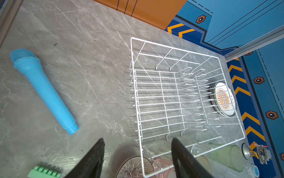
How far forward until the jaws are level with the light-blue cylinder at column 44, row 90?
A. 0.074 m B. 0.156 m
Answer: B.
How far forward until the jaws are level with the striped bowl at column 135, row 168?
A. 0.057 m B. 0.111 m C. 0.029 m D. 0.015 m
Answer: B.
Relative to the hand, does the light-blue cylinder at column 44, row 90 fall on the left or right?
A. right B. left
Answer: B.
